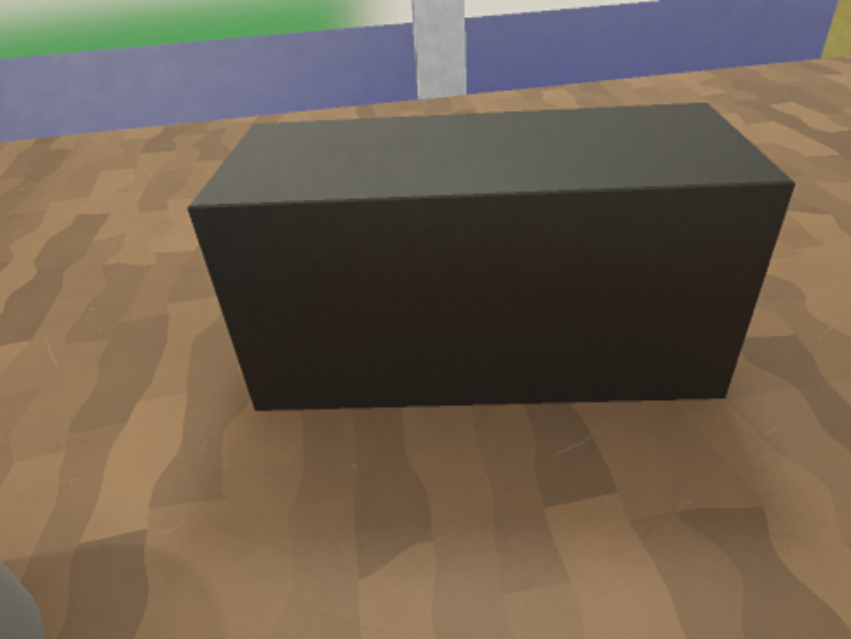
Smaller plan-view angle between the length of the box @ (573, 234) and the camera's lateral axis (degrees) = 2
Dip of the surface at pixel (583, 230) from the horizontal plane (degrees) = 90
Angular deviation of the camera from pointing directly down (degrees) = 54
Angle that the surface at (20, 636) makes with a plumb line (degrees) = 0
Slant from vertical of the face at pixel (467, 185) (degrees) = 89
